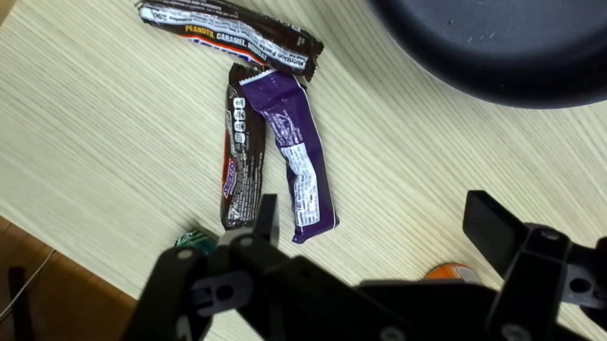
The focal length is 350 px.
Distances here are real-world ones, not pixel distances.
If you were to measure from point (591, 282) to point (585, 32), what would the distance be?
0.238m

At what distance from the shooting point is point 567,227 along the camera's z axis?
32.3 cm

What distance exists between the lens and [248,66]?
264 millimetres

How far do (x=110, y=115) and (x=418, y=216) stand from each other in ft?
0.900

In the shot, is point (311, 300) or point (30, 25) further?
point (30, 25)

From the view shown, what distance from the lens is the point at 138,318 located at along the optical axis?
0.080 meters

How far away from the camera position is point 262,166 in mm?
275

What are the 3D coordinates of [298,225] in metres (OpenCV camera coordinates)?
(-0.006, 0.048, 0.282)

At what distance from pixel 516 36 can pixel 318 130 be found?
0.165 metres

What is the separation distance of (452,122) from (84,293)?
4.502ft

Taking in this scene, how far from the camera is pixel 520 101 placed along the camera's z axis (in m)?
0.220

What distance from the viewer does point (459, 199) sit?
1.017 feet

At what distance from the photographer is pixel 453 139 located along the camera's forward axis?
0.291 m

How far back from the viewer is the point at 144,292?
0.291 ft

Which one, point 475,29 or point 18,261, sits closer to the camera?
point 475,29

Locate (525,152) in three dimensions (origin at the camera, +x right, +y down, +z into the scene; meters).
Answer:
(0.187, -0.012, 0.297)

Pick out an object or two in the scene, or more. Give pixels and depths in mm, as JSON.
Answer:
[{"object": "purple bar", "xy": [308, 170], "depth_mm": 265}, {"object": "dark bar", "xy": [246, 166], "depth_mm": 262}]

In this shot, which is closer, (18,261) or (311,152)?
(311,152)
